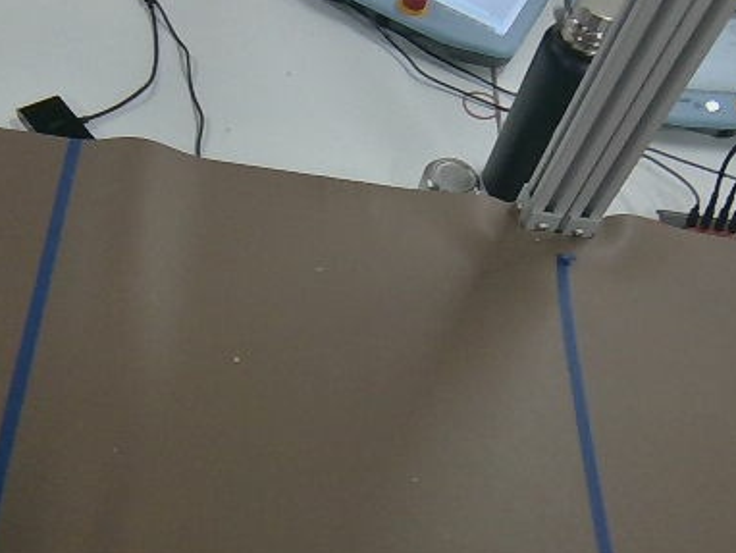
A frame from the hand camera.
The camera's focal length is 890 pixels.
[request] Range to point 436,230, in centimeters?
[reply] It's about 73.8cm away.
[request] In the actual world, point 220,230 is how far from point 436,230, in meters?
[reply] About 0.175m.
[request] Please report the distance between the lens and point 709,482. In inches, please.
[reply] About 25.5in.
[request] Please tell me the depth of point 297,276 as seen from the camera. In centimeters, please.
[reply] The camera is 68.2cm from point 297,276.
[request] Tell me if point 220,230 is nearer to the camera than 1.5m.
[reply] yes
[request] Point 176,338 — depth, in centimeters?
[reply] 62.8cm, roughly.
